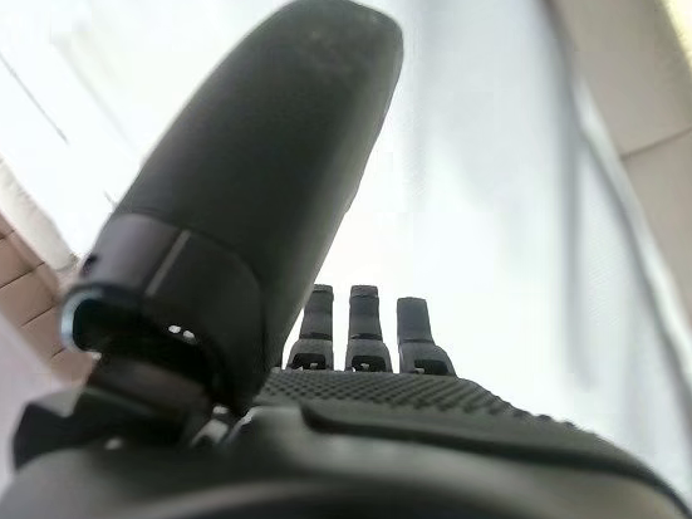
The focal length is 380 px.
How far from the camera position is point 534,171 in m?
0.40

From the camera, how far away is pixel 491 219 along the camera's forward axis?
407 mm

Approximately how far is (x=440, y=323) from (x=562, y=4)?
1.089ft

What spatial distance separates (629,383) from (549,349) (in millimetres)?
104

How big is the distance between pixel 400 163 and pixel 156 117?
395 millimetres

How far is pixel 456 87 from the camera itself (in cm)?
36.7

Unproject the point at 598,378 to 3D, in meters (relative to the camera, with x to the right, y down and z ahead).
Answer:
(0.283, 0.136, 0.464)

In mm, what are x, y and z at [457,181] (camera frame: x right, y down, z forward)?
(109, -77, 396)

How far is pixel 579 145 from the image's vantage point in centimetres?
40.1

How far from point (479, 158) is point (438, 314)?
183 mm

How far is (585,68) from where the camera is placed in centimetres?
38.9

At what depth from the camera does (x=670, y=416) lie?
1.620ft

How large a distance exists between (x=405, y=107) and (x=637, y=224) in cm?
28.0

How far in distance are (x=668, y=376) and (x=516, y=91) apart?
1.253 feet

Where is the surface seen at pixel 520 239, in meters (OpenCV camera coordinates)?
(0.176, -0.020, 0.413)

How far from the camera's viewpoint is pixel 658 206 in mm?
491

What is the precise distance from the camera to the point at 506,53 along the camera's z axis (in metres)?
0.36

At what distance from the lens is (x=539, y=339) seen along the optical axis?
45.2 cm
